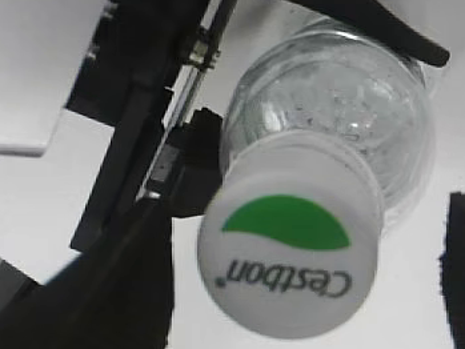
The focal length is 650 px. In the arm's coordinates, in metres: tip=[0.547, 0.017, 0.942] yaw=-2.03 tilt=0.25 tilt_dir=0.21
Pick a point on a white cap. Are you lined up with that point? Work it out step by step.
White cap: pixel (288, 252)
Spot straight below the gripper: (310, 244)
Offset right in the picture ≈ -0.001 m
Offset up in the picture ≈ 0.005 m
Picture right, in the arm's axes = (cos(yaw), sin(yaw)) = (cos(-2.03), sin(-2.03)) = (-0.443, -0.896)
Picture up, in the arm's axes = (-sin(yaw), cos(yaw)) = (0.896, -0.443)
Move = offset right × picture right + offset up × picture up = -0.001 × (-0.443, -0.896) + 0.005 × (0.896, -0.443) = (0.005, -0.001) m
Goal = tip + move = (0.547, 0.017) + (0.005, -0.001) = (0.552, 0.016) m
Distance to move = √(0.005² + (-0.001)²) = 0.005 m
Lined up (within 0.02 m)? 0.005 < 0.02, so yes
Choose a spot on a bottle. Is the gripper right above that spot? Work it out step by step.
Bottle: pixel (348, 97)
Spot straight below the gripper: (310, 244)
Offset right in the picture ≈ 0.003 m
Offset up in the picture ≈ 0.016 m
Picture right, in the arm's axes = (cos(yaw), sin(yaw)) = (cos(-2.03), sin(-2.03)) = (-0.443, -0.896)
Picture up, in the arm's axes = (-sin(yaw), cos(yaw)) = (0.896, -0.443)
Move = offset right × picture right + offset up × picture up = 0.003 × (-0.443, -0.896) + 0.016 × (0.896, -0.443) = (0.013, -0.010) m
Goal = tip + move = (0.547, 0.017) + (0.013, -0.010) = (0.560, 0.007) m
Distance to move = √(0.013² + (-0.010)²) = 0.016 m
Lined up (within 0.02 m)? 0.016 < 0.02, so yes
